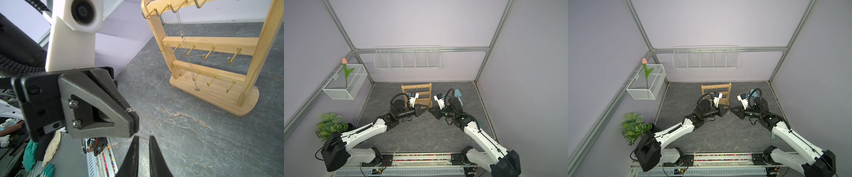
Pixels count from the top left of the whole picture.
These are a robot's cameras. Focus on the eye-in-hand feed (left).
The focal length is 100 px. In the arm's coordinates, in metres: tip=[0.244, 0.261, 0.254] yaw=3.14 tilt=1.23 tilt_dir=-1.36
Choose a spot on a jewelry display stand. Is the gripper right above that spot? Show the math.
Jewelry display stand: at (210, 44)
Going straight down, the gripper lands at: (143, 142)
Gap right in the picture ≈ 0.118 m
Gap up in the picture ≈ 0.165 m
Picture right, in the arm's axes = (cos(yaw), sin(yaw)) = (cos(3.14), sin(3.14)) = (-1.000, 0.002)
Picture up, in the arm's axes = (-sin(yaw), cos(yaw)) = (-0.002, -1.000)
Move = gap right × picture right + gap up × picture up = 0.118 × (-1.000, 0.002) + 0.165 × (-0.002, -1.000) = (-0.118, -0.165) m
New position = tip + move = (0.244, 0.261) + (-0.118, -0.165) = (0.126, 0.096) m
Distance to move = √((-0.118)² + (-0.165)²) = 0.203 m
Lined up (within 0.02 m)? 0.203 ≥ 0.02, so no
